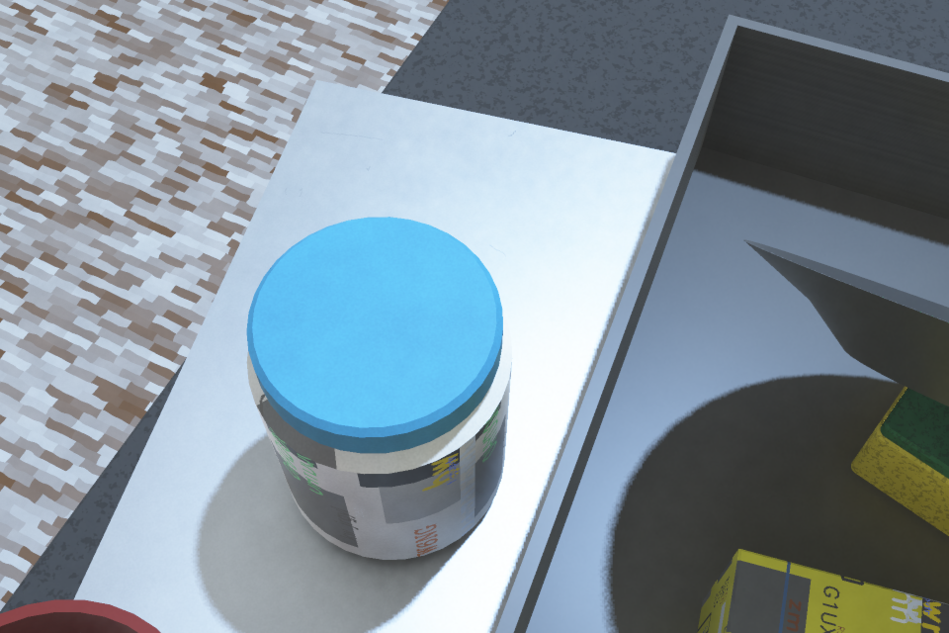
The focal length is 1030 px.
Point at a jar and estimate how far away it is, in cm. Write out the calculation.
Position in the image: (384, 384)
Edges: (250, 388), (509, 388)
Apparent span = 509 - 250 = 259 px
Actual span ~ 7.7 cm
Distance from the camera = focal length * actual span / apparent span = 1030 * 7.7 / 259 = 30.6 cm
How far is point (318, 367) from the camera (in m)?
0.289
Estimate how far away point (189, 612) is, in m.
0.358
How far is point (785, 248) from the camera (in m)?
0.434
